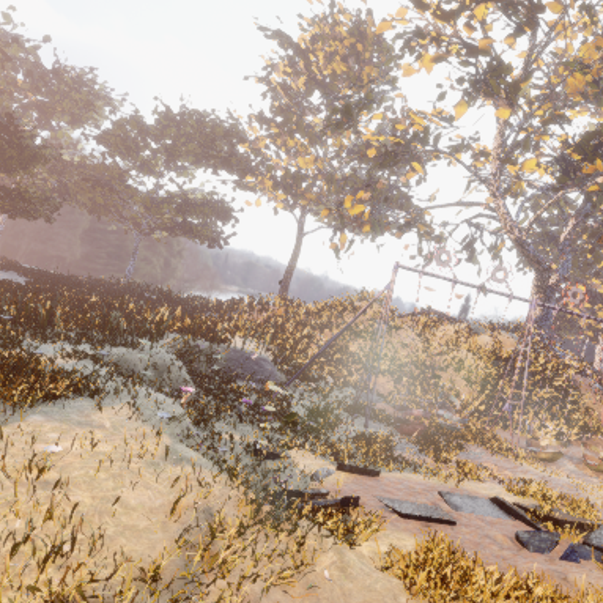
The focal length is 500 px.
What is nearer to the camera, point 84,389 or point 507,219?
point 84,389

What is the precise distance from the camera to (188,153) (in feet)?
169

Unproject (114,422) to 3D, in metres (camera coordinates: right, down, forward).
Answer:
(-3.32, 2.24, 9.84)

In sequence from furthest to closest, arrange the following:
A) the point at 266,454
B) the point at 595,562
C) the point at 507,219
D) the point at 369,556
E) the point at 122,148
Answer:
the point at 122,148, the point at 507,219, the point at 266,454, the point at 595,562, the point at 369,556

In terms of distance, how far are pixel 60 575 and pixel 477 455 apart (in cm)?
1600

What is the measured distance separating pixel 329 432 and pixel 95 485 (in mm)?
9780

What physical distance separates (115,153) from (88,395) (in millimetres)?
43932

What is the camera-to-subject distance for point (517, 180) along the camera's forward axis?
35.1 m

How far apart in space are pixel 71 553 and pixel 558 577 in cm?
804

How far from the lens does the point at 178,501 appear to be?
701 centimetres

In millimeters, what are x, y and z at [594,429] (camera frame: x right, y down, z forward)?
(16526, 7199, 25974)

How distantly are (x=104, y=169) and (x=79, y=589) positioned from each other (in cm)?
5187

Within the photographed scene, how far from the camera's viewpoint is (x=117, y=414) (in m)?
10.2

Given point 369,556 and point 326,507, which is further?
point 326,507

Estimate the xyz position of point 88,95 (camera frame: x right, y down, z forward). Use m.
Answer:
(-19.30, -19.26, 51.48)

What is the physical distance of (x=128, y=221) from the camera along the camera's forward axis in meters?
54.9

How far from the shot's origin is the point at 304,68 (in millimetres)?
51100

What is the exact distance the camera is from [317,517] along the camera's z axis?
28.4ft

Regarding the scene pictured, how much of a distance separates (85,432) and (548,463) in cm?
1806

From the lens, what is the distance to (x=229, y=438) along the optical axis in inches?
536

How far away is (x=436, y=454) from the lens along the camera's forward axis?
1514 cm

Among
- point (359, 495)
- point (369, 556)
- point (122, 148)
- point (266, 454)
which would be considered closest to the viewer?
point (369, 556)
